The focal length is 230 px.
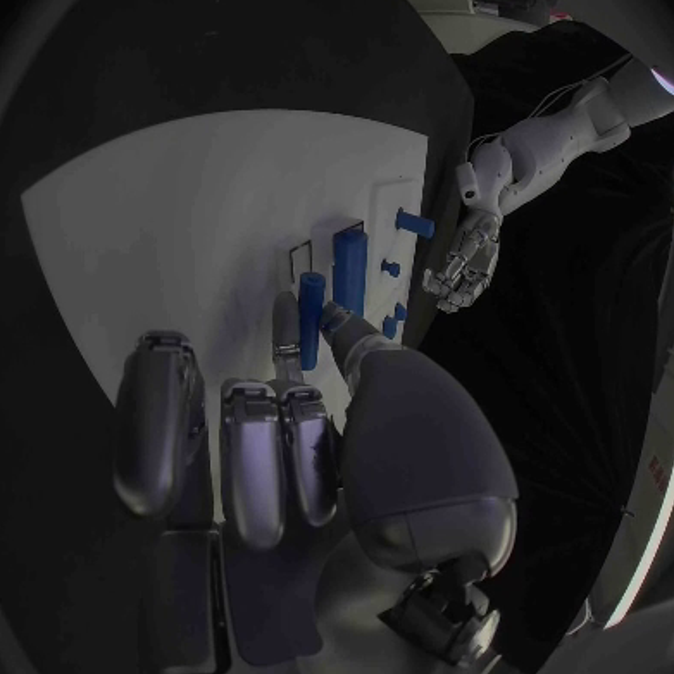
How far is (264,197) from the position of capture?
0.130 metres

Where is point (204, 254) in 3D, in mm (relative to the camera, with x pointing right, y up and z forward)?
(-71, 37, 111)

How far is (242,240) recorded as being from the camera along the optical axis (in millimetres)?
128

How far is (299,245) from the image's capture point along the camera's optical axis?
0.165 m

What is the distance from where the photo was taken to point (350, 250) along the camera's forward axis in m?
0.167

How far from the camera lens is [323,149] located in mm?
153

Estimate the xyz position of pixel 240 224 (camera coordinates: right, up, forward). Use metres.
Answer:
(-0.056, 0.053, 0.123)

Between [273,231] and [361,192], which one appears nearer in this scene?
[273,231]

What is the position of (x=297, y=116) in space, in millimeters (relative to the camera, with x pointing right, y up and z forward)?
(-26, 116, 126)

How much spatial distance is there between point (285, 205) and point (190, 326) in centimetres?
8.6

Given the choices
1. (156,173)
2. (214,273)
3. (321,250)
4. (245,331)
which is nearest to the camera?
(156,173)

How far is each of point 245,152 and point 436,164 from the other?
0.386 metres

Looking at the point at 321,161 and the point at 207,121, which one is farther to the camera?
the point at 321,161

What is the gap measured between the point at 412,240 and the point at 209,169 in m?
0.329

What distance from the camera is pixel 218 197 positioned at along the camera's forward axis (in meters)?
0.107

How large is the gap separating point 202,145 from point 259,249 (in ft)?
0.202

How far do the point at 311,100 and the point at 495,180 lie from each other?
351mm

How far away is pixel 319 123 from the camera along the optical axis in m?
0.141

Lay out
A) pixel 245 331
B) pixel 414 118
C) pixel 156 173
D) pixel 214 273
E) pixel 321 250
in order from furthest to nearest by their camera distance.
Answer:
pixel 414 118
pixel 321 250
pixel 245 331
pixel 214 273
pixel 156 173

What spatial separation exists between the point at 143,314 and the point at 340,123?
17.2cm

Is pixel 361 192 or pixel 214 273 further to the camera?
pixel 361 192

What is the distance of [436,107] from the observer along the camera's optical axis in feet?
0.961

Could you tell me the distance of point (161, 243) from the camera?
9.0 cm
